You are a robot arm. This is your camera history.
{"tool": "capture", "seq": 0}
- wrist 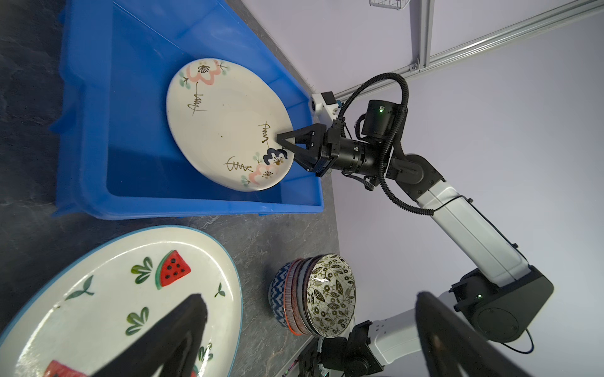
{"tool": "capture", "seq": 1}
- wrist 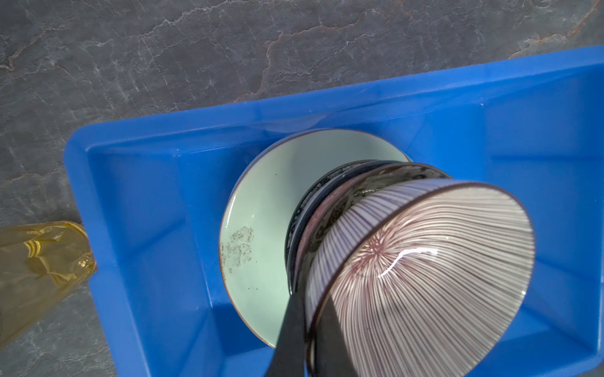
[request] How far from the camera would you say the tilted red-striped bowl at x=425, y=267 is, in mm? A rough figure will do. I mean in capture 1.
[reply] 127 millimetres
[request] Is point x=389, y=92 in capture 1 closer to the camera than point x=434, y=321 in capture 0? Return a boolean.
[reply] false
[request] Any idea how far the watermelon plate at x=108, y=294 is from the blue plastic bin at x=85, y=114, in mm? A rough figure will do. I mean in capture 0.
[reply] 137 millimetres
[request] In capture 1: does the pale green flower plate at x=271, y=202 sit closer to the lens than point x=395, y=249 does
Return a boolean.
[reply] false
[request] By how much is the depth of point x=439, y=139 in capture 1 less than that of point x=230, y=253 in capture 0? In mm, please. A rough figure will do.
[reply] 92 millimetres
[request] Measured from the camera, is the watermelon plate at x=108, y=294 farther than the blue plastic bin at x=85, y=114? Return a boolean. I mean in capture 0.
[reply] true
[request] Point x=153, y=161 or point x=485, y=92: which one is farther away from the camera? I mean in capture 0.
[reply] point x=485, y=92
